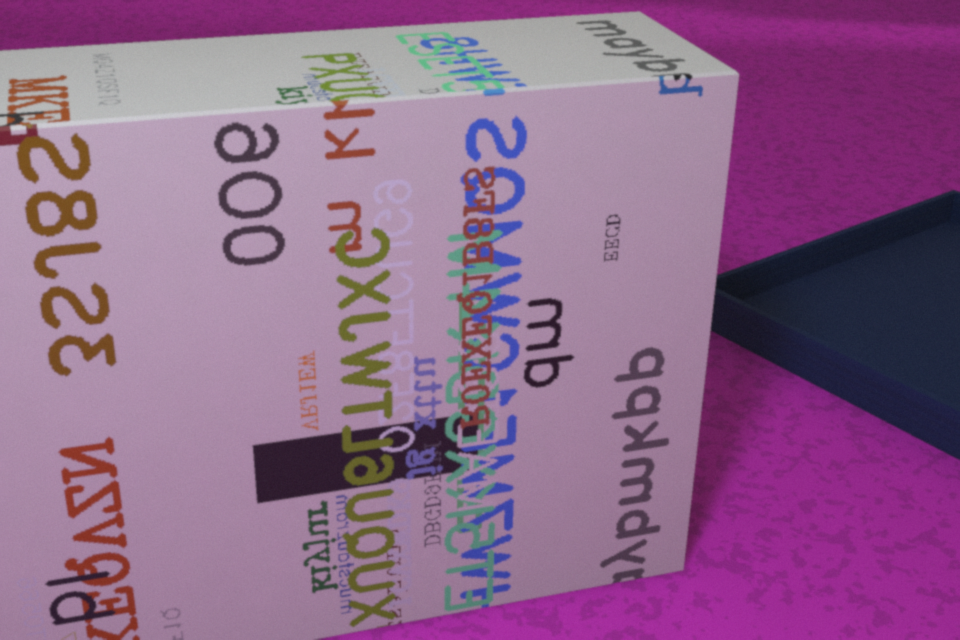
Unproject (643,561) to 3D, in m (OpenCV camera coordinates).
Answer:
(0.048, 0.071, 0.384)

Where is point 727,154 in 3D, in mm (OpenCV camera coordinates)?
(63, -42, 329)

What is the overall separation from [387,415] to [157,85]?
0.100 m

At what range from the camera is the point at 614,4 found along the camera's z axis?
1012 mm

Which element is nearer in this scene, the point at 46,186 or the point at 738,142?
the point at 46,186

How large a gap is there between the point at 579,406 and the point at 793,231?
0.305m

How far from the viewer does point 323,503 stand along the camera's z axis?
1.117 feet

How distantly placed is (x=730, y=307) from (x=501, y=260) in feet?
0.706

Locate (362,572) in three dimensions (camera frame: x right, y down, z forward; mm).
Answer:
(-32, 69, 354)

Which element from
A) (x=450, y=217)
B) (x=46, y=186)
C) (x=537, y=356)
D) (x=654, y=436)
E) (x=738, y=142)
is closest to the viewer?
(x=46, y=186)

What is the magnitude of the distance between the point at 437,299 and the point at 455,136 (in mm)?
42

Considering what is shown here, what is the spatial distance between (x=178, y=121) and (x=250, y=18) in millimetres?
702

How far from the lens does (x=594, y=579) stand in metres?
0.381

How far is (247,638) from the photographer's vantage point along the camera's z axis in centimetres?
35.3

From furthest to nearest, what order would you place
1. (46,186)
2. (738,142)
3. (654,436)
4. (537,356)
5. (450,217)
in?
(738,142) > (654,436) > (537,356) > (450,217) > (46,186)

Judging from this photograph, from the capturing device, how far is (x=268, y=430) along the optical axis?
1.068 feet

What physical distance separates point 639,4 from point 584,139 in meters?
0.734

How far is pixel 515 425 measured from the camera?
347 mm

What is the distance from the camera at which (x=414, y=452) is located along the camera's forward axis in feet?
1.121

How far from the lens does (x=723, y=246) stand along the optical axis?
604mm

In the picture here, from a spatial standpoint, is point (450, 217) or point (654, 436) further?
point (654, 436)

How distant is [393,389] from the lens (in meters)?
0.331

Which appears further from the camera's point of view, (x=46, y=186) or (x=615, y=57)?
(x=615, y=57)
